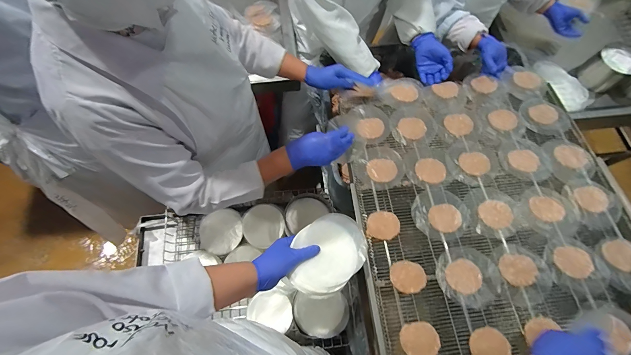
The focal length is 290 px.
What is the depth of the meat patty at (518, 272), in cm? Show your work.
Endpoints: (499, 270), (538, 270)
Actual size ≈ 8.0 cm
Apparent size = 538 - 499 = 39 px
Distance from the camera = focal length * actual size / apparent size = 290 * 8.0 / 39 = 59.5 cm
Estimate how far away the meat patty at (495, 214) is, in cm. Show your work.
Endpoints: (478, 216), (514, 216)
Actual size ≈ 8.1 cm
Apparent size = 514 - 478 = 36 px
Distance from the camera = focal length * actual size / apparent size = 290 * 8.1 / 36 = 65.2 cm
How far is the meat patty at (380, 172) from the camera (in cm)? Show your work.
Endpoints: (366, 170), (398, 170)
Actual size ≈ 7.7 cm
Apparent size = 398 - 366 = 32 px
Distance from the camera = focal length * actual size / apparent size = 290 * 7.7 / 32 = 69.8 cm
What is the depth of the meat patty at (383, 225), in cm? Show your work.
Endpoints: (366, 225), (400, 225)
Actual size ≈ 7.6 cm
Apparent size = 400 - 366 = 34 px
Distance from the camera = focal length * actual size / apparent size = 290 * 7.6 / 34 = 64.8 cm
